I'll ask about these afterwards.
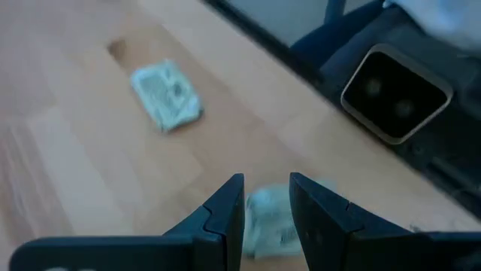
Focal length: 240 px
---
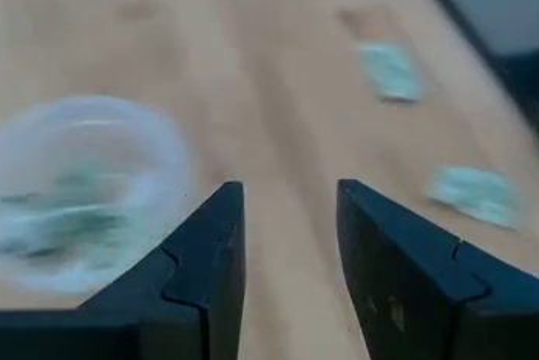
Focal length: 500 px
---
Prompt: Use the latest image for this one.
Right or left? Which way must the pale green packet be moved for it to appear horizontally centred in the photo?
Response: Left

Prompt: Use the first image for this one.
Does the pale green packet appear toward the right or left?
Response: Left

